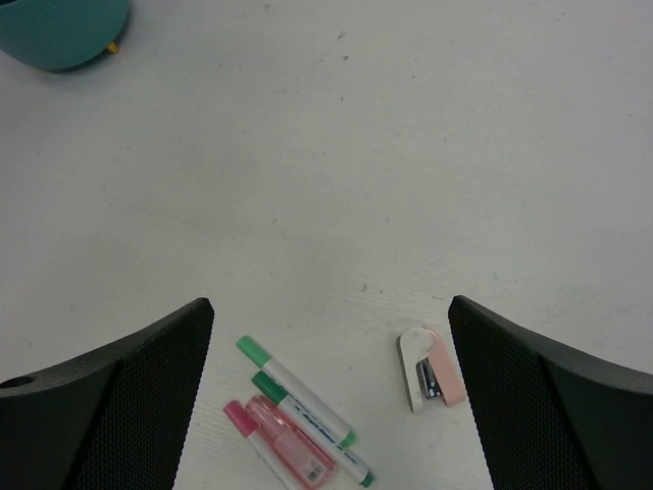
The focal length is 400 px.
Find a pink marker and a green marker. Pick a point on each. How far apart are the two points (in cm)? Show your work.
Pink marker: pixel (309, 463), depth ≈ 31.1 cm
Green marker: pixel (270, 366), depth ≈ 33.2 cm
Offset in the image plane ≈ 7.7 cm
Depth offset = 33.2 - 31.1 = 2.1 cm
Distance = sqrt(offset in the image plane^2 + depth offset^2) = sqrt(7.7^2 + 2.1^2) = 8.0 cm
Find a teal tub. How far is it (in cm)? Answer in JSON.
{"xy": [48, 35], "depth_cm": 36.2}
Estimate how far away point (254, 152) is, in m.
0.385
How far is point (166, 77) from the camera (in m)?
0.412
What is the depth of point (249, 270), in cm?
35.8
